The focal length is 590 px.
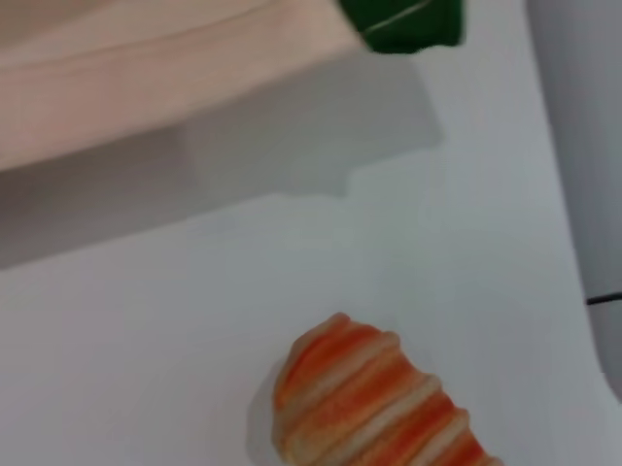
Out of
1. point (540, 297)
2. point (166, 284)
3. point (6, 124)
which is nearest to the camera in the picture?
point (6, 124)

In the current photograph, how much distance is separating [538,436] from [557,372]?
0.035 meters

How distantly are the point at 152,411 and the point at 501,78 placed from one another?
25.3 cm

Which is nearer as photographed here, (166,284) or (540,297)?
(166,284)

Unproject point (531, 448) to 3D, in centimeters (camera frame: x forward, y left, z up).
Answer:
(27.9, -10.0, -10.0)

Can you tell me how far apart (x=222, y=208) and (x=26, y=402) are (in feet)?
0.319

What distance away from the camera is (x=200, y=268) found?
0.229m

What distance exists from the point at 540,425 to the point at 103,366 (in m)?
0.203

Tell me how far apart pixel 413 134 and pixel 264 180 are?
86mm

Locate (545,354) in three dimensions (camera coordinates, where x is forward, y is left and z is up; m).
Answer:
(0.299, -0.115, -0.061)

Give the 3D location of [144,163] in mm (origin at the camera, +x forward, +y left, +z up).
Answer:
(229, 67, 27)

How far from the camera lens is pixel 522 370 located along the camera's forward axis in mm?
289

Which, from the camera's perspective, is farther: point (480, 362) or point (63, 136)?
point (480, 362)

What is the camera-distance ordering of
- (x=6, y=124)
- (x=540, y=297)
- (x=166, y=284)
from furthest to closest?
(x=540, y=297) > (x=166, y=284) > (x=6, y=124)

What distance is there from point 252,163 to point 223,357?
3.21 inches

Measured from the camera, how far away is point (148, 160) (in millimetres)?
230

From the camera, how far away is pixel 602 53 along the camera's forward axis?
1.121ft

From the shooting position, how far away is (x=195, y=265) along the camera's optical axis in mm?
228

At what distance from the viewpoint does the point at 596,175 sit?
353mm

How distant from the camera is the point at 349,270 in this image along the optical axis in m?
0.257

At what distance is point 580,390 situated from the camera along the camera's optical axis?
30.6 cm

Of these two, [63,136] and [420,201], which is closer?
[63,136]

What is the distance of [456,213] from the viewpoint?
11.53 inches
